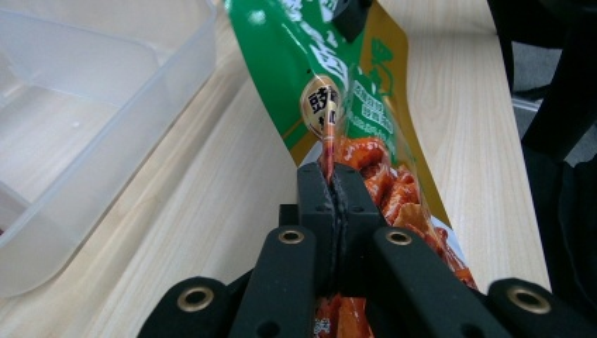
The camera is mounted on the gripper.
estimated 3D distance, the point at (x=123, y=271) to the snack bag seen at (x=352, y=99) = 14.6 cm.
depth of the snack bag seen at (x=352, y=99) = 13.4 cm.
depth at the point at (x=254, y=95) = 25.0 cm.
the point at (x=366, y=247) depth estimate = 7.6 cm.
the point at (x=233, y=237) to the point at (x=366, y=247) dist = 11.6 cm.
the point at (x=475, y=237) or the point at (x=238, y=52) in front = The point at (x=475, y=237).
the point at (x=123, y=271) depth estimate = 16.1 cm.
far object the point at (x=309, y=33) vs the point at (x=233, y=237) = The point at (x=233, y=237).
